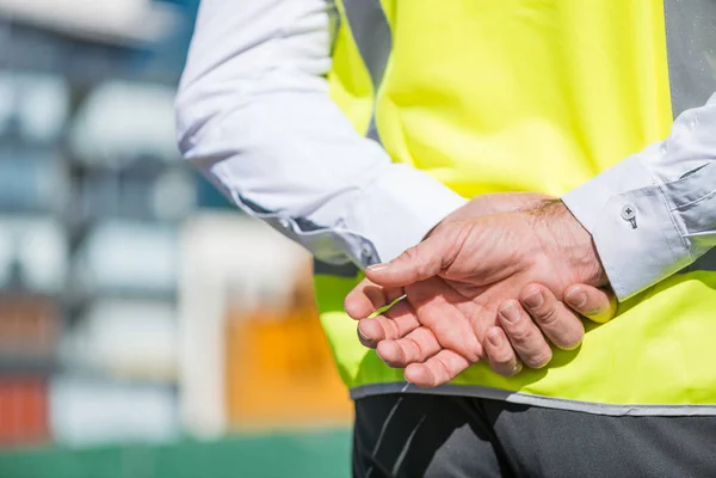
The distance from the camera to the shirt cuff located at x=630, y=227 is 1071 millimetres.
